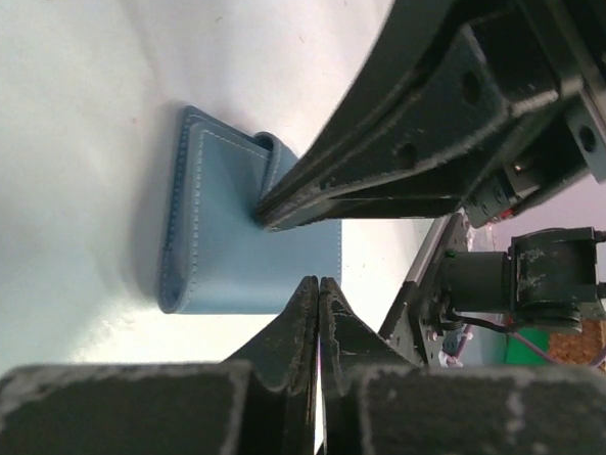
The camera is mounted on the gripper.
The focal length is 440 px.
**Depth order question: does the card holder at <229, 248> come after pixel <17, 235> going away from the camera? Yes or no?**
yes

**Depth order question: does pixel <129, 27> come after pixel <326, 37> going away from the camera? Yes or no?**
no

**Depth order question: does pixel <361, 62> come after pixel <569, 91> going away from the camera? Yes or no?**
yes

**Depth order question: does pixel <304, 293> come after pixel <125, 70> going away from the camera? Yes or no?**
no

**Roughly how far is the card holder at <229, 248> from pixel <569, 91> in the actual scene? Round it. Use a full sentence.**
The distance from the card holder at <229, 248> to pixel <569, 91> is 13 centimeters.

